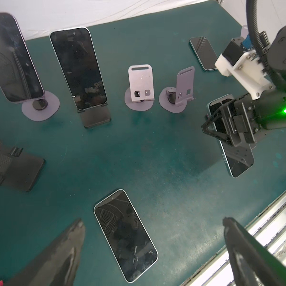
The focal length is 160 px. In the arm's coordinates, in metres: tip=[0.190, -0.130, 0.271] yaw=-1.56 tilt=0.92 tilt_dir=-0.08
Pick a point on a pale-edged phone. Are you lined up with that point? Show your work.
Pale-edged phone: pixel (125, 235)
Spot straight below the gripper: (136, 223)
Offset right in the picture ≈ -0.020 m
Offset up in the picture ≈ -0.020 m
Picture right, in the arm's axes = (cos(yaw), sin(yaw)) = (cos(-1.56), sin(-1.56)) = (0.011, -1.000)
Picture up, in the arm's axes = (-sin(yaw), cos(yaw)) = (1.000, 0.011)
Move = offset right · picture right + offset up · picture up = -0.020 · (0.011, -1.000) + (-0.020) · (1.000, 0.011) = (-0.020, 0.020) m
New position = tip + move = (0.190, -0.130) + (-0.020, 0.020) = (0.170, -0.110) m
Length of the move = √((-0.020)² + 0.020²) = 0.028 m
Lined up (within 0.02 m)? 0.028 ≥ 0.02, so no
